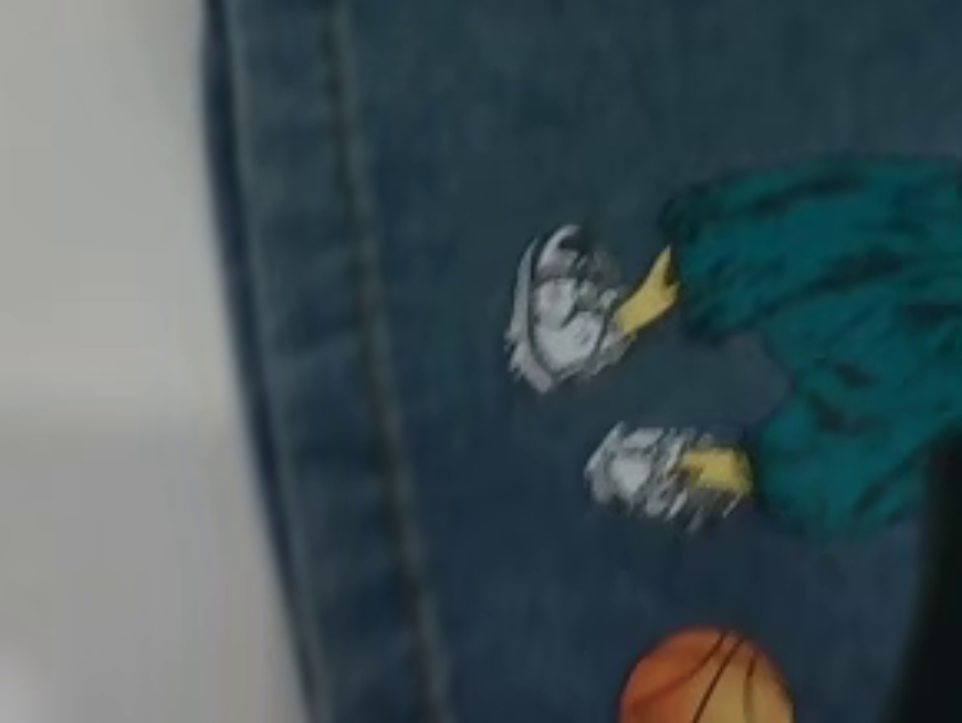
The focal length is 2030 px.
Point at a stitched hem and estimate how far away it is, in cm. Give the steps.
Location: (316, 366)
Edges: (243, 394), (394, 372)
Size in the image = sqrt((394 - 243)**2 + (394 - 372)**2) = 153 px
Physical size ~ 2.2 cm
Distance = focal length * physical size / size in the image = 2030 * 2.2 / 153 = 29.2 cm
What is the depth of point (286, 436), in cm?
29.2
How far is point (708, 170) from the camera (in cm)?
31.5
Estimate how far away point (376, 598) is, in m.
0.291
